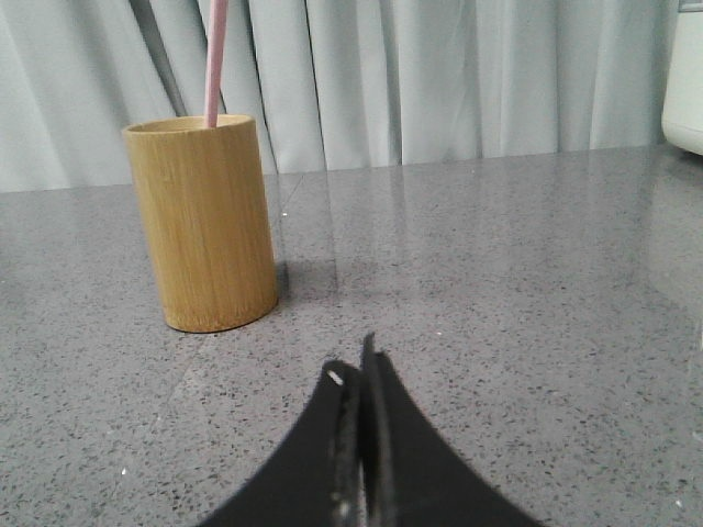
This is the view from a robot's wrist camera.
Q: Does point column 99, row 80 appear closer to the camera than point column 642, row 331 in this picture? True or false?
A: False
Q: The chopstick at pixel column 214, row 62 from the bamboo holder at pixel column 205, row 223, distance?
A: Approx. 0.093 m
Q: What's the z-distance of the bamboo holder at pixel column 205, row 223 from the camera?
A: Approx. 0.327 m
